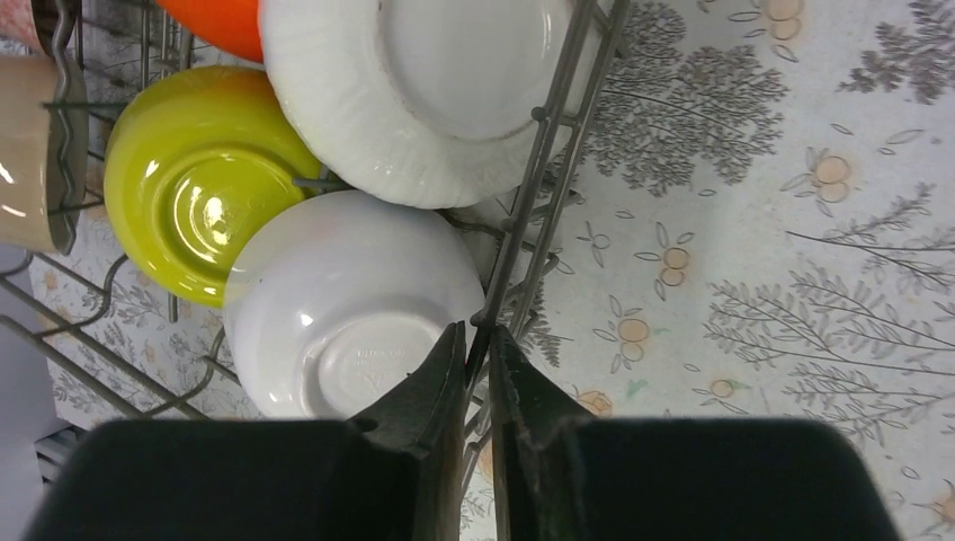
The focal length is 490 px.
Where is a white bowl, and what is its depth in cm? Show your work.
Position in the image: (353, 276)
Edges: (239, 375), (442, 219)
Apparent size = √((442 - 239)² + (375 - 219)²) = 256 px
Physical size ≈ 9.4 cm
Depth = focal length · physical size / apparent size = 490 · 9.4 / 256 = 18.0 cm
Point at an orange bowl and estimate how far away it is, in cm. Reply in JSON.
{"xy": [216, 30], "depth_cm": 18.3}
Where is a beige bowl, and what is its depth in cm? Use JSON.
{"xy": [34, 228], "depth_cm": 27.3}
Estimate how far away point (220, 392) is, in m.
0.35
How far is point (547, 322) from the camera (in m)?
0.23
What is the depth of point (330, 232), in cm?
17.2
